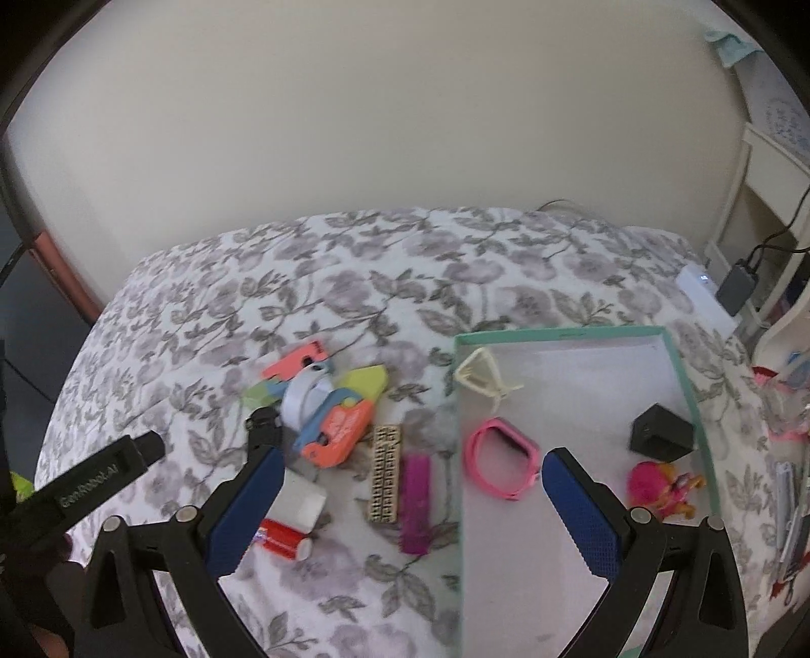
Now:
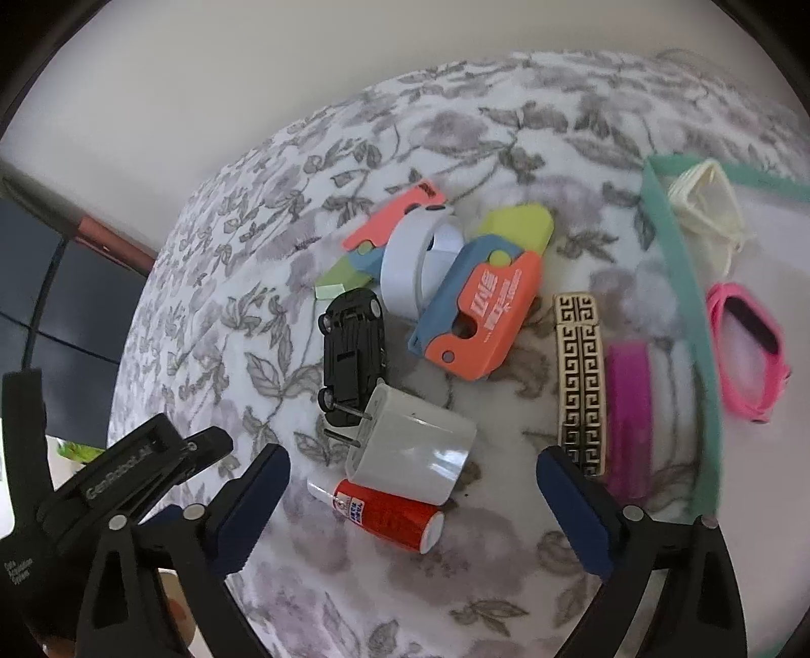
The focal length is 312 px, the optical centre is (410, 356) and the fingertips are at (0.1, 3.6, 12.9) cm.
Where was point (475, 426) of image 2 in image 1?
[327, 493]
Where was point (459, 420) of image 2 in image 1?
[318, 488]
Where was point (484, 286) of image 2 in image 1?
[337, 418]
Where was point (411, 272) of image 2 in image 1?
[298, 407]
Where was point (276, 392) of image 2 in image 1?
[211, 461]
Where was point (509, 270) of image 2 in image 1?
[353, 410]
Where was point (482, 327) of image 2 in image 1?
[332, 441]
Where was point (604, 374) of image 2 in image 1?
[398, 470]
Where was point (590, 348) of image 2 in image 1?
[391, 455]
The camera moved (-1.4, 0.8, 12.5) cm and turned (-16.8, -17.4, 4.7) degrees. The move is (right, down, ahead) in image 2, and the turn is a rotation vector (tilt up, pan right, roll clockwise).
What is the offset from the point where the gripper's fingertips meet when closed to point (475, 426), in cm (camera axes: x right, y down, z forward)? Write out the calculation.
Match in image 1: (327, 493)
Lens distortion: too large to triangulate
Depth by eye ≈ 12.9 cm
Right of the camera ≈ 2.8 cm
Down from the camera ≈ 3.0 cm
Offset = (right, down, depth) − fingertips = (2.8, 3.0, 12.9) − (0.1, 3.6, 12.9) = (2.7, -0.6, 0.0) cm
Between the fingers? maybe
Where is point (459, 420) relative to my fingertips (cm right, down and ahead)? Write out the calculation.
Match in image 1: (318, 488)
Lens distortion: too large to triangulate
Depth by eye ≈ 12.6 cm
Right of the camera = (x − centre x) × depth / focal length = (459 − 410) × 12.6 / 312 = 2.0 cm
Down from the camera = (y − centre y) × depth / focal length = (420 − 356) × 12.6 / 312 = 2.6 cm
Offset = (right, down, depth) − fingertips = (2.0, 2.6, 12.6) − (0.1, 3.6, 12.9) = (1.9, -1.0, -0.3) cm
Between the fingers? maybe
